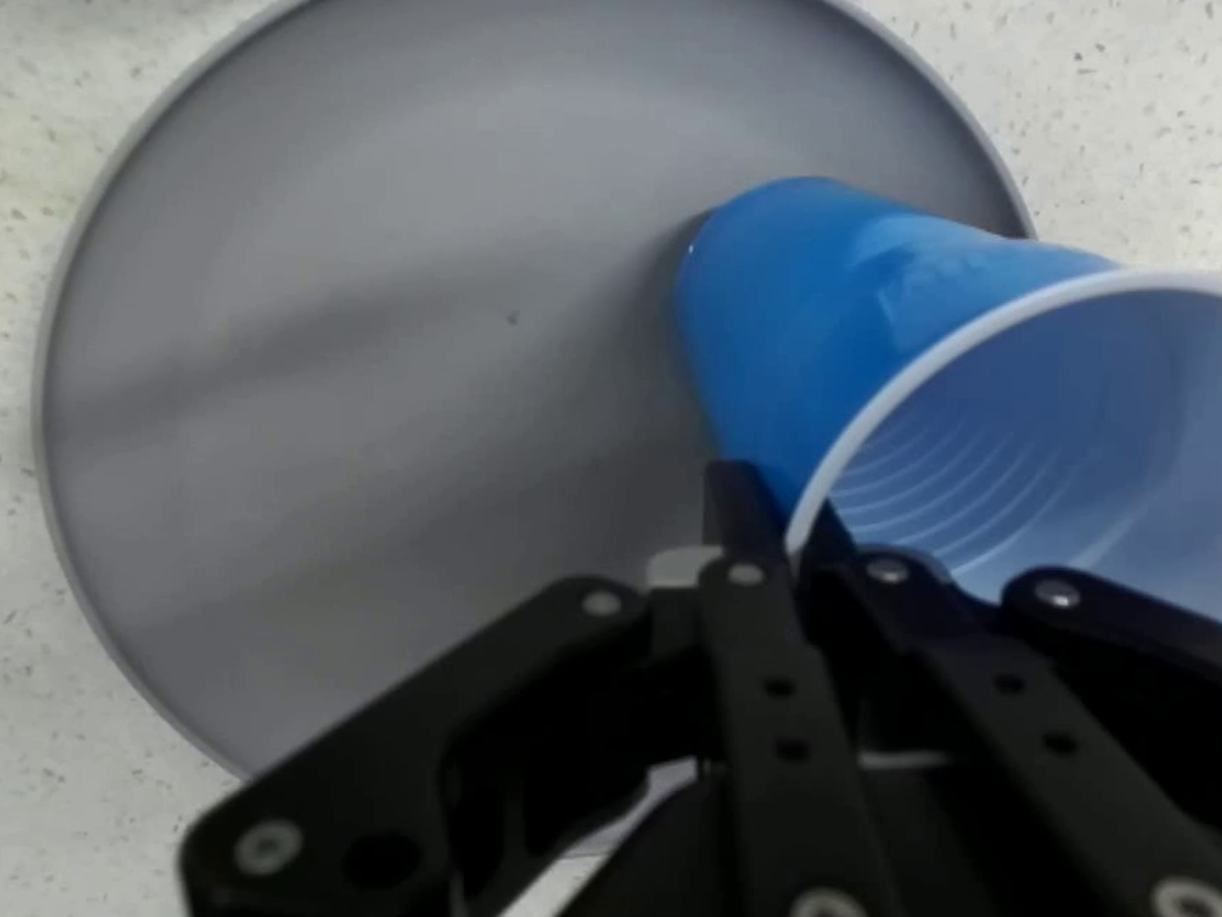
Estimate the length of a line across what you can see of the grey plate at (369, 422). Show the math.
Actual span: about 23.7 cm
Edges: (59, 547), (873, 23)
Span in the image = sqrt((873 - 59)^2 + (547 - 23)^2) = 968 px
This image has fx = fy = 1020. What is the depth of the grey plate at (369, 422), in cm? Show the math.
Depth = focal length * actual span / span in the image = 1020 * 23.7 / 968 = 25.0 cm
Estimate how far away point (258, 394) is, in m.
0.27
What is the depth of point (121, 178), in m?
0.23
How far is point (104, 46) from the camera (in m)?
0.23
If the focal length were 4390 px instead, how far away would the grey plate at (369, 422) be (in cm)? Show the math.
Depth = focal length * actual span / span in the image = 4390 * 23.7 / 968 = 107.5 cm
